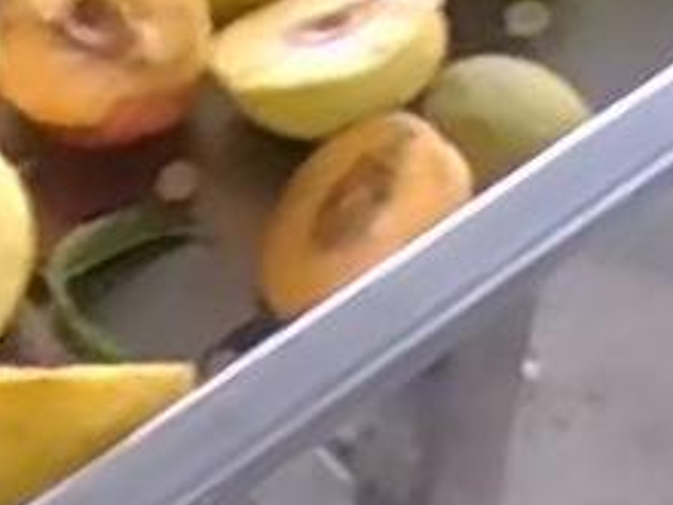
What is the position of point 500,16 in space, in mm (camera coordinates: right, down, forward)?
(48, -69, 595)

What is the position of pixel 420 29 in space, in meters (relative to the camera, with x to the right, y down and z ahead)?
(0.022, -0.059, 0.539)

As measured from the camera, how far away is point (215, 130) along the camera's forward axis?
0.573 meters

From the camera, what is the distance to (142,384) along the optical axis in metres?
0.453

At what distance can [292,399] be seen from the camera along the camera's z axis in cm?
45.0

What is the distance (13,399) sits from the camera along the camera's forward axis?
0.448 m

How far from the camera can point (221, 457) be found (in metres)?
0.440

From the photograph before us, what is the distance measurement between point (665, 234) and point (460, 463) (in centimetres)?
45.5

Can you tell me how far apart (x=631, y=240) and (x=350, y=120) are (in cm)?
55.6

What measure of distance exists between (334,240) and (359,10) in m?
0.078

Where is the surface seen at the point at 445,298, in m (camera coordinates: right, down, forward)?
(0.025, 0.011, 0.477)

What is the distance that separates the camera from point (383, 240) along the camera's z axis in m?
0.500

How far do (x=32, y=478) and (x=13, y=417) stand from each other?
15 millimetres

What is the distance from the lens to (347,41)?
53.4 cm

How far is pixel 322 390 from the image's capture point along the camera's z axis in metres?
0.453

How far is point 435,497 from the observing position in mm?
659
